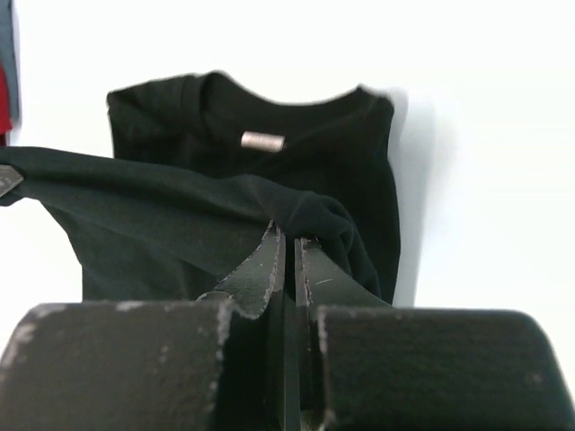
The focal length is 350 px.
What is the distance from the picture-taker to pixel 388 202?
0.229m

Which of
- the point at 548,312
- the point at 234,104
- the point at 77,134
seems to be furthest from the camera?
the point at 77,134

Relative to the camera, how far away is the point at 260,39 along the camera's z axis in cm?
29.2

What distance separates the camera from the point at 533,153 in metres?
0.201

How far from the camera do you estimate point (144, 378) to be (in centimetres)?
3.6

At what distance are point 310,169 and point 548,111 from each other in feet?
0.481

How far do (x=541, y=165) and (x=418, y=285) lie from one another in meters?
0.102

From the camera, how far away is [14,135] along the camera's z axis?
44.5 centimetres

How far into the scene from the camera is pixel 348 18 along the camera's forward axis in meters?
0.256

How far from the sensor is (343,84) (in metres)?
0.257

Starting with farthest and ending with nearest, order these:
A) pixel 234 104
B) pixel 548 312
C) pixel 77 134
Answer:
pixel 77 134 → pixel 234 104 → pixel 548 312

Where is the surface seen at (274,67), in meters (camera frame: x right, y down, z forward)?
(-0.017, -0.113, 0.285)

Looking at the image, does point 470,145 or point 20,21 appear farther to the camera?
point 20,21

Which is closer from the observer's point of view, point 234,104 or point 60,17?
point 234,104

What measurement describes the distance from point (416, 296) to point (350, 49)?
182 millimetres

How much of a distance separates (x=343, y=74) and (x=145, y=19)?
0.237m

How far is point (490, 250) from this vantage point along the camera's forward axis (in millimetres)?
210

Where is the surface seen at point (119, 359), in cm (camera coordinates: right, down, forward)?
(-1.9, 1.7, 3.7)

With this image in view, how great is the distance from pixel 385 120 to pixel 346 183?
5.0 centimetres

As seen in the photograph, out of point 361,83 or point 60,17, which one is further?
point 60,17

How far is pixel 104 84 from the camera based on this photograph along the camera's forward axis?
1.276 ft

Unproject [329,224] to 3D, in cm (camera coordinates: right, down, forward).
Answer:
(1.5, 0.8, 14.9)
